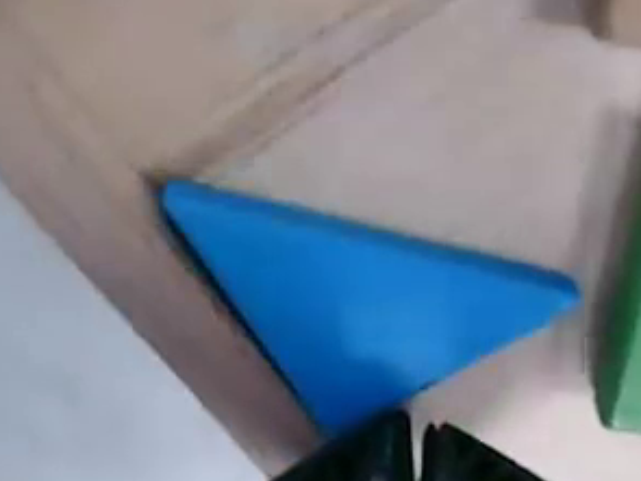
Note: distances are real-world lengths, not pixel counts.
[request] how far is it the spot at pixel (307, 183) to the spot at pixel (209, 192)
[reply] 1.2 centimetres
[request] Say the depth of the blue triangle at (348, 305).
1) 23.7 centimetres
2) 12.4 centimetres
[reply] 2
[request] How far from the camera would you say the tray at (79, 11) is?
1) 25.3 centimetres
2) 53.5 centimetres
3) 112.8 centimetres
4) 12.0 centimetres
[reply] 4
